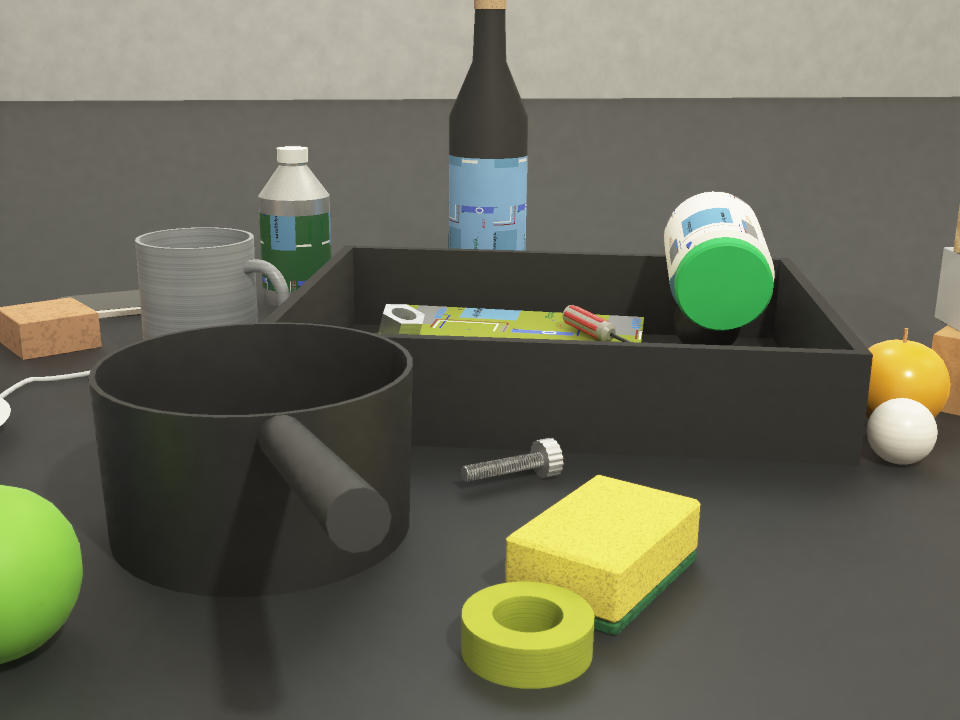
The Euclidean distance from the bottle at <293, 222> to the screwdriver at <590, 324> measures 342 mm.
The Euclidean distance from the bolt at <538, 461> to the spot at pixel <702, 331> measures 287 mm.
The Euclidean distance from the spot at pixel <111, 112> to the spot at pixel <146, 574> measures 3062 mm.
